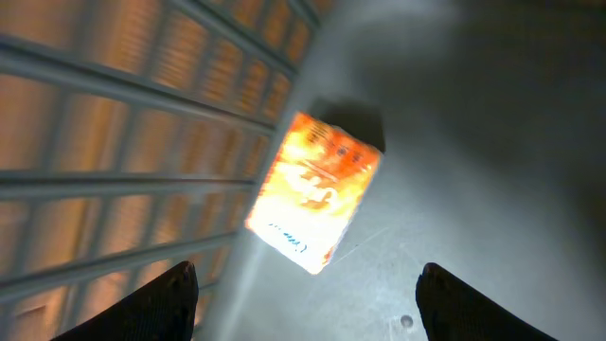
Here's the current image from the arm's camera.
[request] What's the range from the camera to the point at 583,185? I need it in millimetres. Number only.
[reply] 138
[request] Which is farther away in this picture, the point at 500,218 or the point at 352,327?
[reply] point at 352,327
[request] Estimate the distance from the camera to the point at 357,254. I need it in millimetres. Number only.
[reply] 177
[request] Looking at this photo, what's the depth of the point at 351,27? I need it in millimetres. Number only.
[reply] 175
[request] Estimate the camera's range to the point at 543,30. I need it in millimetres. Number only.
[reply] 143
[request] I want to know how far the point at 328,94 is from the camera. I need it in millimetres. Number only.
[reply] 180
